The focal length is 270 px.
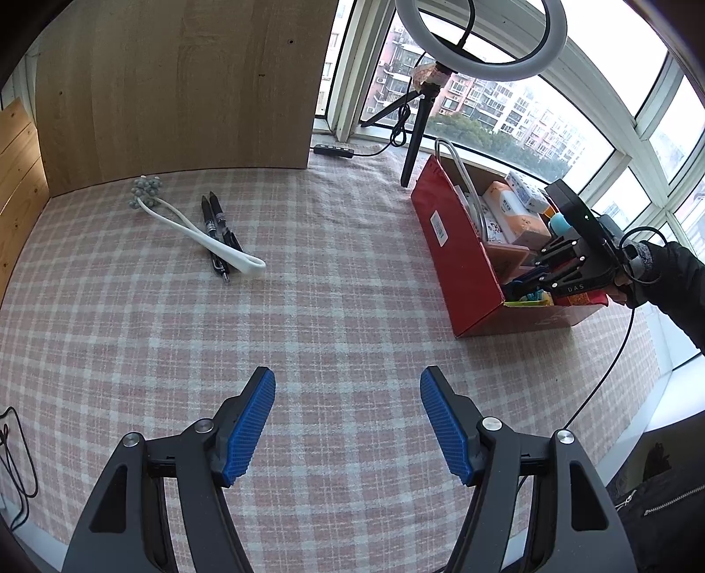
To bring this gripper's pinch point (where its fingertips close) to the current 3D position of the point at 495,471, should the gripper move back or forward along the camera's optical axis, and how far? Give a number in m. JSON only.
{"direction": "back", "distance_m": 0.079}

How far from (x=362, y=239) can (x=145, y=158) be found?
0.38m

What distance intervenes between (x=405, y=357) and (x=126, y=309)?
1.032ft

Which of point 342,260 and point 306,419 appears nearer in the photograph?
point 306,419

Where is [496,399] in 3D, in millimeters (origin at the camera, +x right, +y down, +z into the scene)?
(178, 121, 274)

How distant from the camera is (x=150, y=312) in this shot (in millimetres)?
231

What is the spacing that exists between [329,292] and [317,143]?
0.32 m

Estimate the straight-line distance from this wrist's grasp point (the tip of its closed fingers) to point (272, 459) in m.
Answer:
0.14

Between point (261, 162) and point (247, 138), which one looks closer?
point (247, 138)

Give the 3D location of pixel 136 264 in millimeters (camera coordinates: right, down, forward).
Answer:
(-257, -42, 252)

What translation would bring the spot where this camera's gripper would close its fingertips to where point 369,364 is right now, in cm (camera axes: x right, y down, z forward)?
(2.2, 3.1, 13.4)

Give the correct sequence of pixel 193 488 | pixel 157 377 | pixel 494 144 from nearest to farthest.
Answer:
pixel 193 488 → pixel 157 377 → pixel 494 144

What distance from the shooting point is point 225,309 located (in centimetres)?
25.7

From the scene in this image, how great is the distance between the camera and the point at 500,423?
0.07 metres

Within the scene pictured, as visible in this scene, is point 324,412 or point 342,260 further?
point 342,260

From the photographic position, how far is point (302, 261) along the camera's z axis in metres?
0.31

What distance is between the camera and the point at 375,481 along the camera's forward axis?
8.18 inches

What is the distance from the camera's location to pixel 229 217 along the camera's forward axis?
0.32m

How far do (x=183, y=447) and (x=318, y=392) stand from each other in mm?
185

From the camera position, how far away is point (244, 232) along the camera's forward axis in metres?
0.31

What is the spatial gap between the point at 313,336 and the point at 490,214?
1.127 feet

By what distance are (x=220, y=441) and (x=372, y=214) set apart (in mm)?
354

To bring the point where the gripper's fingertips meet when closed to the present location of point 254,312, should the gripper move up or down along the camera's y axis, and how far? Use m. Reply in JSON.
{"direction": "up", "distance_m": 0.021}

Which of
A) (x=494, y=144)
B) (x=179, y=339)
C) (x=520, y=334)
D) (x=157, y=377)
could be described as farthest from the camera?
(x=494, y=144)

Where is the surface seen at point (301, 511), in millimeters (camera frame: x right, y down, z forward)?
(-41, 186, 180)

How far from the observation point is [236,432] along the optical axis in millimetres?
72

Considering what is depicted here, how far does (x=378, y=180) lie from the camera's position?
0.41 metres
